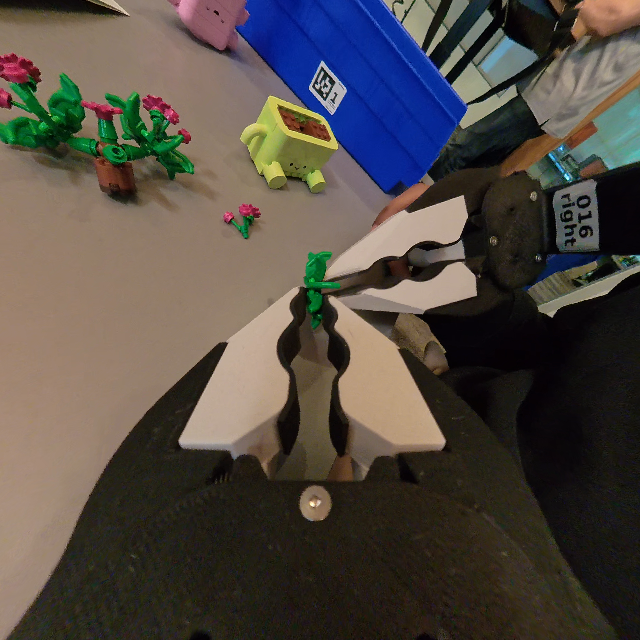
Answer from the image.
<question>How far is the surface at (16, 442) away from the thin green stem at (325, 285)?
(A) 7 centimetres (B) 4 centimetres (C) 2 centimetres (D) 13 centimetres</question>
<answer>(D)</answer>
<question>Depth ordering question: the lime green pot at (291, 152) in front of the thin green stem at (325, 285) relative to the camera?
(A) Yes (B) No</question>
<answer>(B)</answer>
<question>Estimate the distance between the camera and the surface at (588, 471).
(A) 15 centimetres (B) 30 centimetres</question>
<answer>(A)</answer>
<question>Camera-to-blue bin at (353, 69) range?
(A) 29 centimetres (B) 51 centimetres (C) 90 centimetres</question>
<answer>(A)</answer>
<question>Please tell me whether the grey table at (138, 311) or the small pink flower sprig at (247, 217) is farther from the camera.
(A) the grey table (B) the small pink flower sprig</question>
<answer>(B)</answer>
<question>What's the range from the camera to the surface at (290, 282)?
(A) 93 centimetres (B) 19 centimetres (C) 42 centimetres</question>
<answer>(B)</answer>
